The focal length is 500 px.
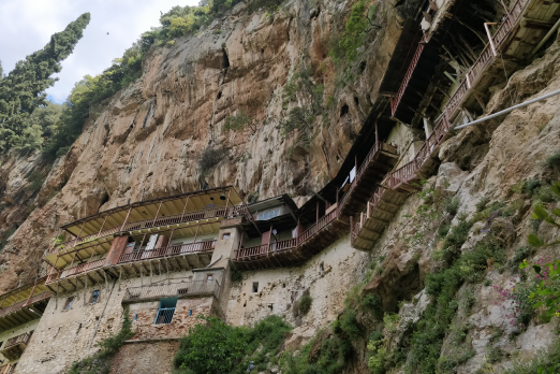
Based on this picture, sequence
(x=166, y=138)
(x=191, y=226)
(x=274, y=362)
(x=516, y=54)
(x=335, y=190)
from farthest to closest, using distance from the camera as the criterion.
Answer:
(x=166, y=138) → (x=191, y=226) → (x=335, y=190) → (x=274, y=362) → (x=516, y=54)

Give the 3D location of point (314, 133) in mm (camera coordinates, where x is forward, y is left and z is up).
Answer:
(29743, -2063, 3182)

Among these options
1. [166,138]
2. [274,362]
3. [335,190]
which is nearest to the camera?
[274,362]

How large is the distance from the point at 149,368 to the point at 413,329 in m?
14.6

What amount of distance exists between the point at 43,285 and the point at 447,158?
27.5 m

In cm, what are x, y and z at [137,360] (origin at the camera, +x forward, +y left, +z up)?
(2292, 658, -800)

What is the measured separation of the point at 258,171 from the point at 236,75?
11277mm

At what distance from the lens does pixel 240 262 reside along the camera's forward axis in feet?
87.3

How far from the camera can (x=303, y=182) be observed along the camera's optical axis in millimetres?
29548

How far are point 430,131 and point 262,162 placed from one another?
15.2m

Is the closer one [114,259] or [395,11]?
[395,11]

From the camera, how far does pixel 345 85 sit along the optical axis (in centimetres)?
2669

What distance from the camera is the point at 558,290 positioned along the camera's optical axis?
6.40 metres

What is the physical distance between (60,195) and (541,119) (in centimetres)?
3839

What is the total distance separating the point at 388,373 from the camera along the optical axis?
11.9 metres

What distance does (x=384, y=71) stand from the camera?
75.4 ft

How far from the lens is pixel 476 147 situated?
48.6 ft

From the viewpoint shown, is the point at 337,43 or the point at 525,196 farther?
the point at 337,43

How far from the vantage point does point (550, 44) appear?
46.2ft

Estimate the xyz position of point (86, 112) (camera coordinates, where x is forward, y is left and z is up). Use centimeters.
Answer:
(5345, 2132, 820)

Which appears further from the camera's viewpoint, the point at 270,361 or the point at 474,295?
the point at 270,361

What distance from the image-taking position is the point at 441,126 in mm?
17083

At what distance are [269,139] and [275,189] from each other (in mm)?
4684
